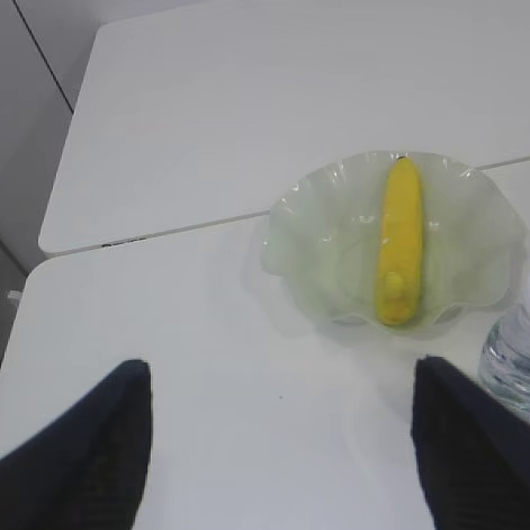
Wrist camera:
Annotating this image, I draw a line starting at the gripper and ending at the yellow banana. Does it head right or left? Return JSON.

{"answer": "right"}

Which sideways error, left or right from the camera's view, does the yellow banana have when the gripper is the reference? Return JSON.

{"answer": "right"}

